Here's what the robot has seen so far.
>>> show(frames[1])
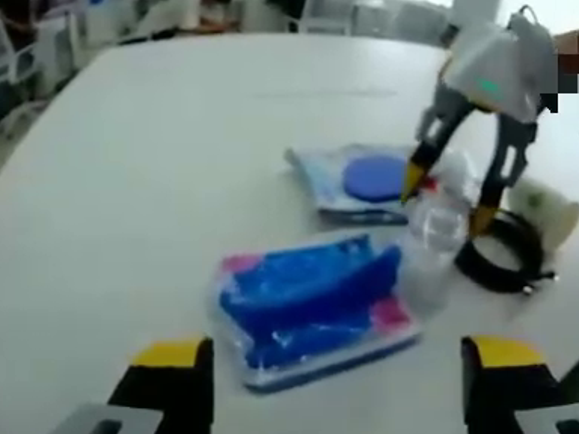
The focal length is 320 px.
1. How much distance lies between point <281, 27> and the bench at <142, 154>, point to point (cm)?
281.8 cm
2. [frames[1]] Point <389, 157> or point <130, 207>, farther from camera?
point <389, 157>
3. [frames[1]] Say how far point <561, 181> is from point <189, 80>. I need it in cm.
75.0 cm
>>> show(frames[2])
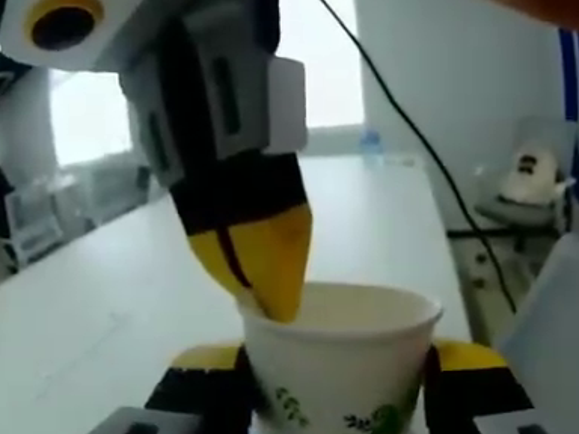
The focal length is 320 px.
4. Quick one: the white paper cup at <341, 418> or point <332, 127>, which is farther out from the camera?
point <332, 127>
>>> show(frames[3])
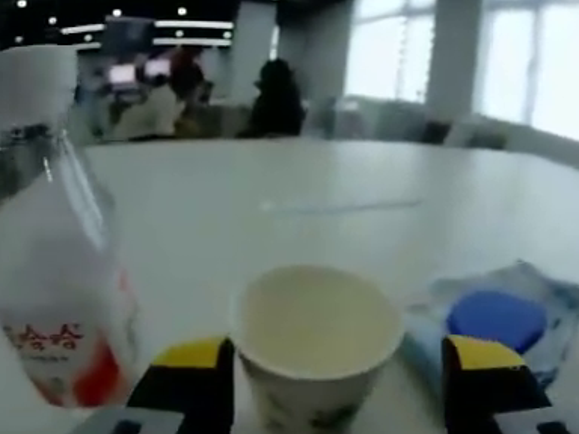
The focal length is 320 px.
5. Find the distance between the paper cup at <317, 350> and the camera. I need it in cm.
11.0 cm
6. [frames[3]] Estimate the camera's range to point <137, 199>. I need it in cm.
45.2 cm
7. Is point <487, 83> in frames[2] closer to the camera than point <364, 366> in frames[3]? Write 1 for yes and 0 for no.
0
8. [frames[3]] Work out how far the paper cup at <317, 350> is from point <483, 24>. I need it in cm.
321.4 cm
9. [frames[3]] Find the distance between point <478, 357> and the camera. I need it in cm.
8.1 cm
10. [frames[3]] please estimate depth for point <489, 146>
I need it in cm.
236.7 cm
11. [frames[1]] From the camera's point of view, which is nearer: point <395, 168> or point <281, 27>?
point <395, 168>
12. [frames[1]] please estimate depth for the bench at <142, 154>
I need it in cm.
39.0 cm
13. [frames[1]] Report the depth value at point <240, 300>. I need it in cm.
20.6 cm
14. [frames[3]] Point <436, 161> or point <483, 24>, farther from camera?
point <483, 24>
